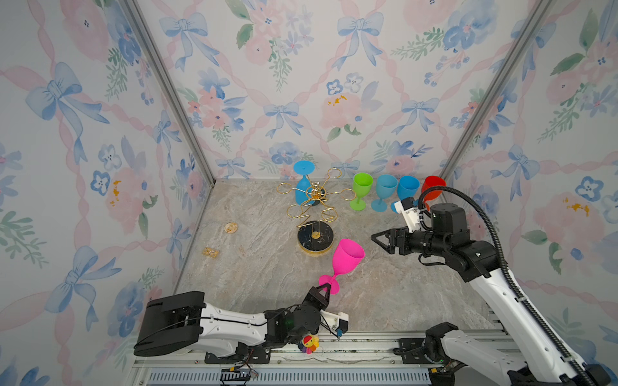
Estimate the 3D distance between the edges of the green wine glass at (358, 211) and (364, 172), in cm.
19.8
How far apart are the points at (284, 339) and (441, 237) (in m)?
0.46
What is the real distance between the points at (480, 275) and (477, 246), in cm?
6.3
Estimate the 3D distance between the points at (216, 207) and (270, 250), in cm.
35.5
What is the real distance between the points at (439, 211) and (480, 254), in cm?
11.4
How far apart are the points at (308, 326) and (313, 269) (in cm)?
36.9
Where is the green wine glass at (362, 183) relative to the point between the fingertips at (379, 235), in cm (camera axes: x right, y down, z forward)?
1.6, -18.3, 30.3
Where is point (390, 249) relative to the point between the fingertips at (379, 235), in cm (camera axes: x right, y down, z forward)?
0.4, 2.3, -9.0
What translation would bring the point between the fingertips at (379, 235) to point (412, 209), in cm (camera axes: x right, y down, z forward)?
6.5, -7.9, -8.2
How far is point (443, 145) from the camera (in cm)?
110.7
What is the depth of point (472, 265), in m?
0.47
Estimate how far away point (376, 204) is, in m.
1.14
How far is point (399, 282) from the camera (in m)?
0.91
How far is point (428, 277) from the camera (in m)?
0.92
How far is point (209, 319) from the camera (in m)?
0.47
